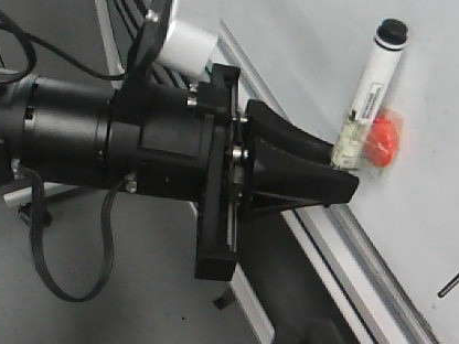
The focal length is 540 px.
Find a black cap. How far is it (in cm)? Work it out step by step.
Pixel: (391, 31)
Endpoints: (376, 31), (407, 31)
Size in pixels = 407 - 376 = 31 px
Actual size ≈ 1.4 cm
Distance = focal length · actual size / size in pixels = 540 · 1.4 / 31 = 24.4 cm
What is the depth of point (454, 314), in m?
0.311
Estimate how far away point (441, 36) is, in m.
0.247
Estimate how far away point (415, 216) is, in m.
0.312
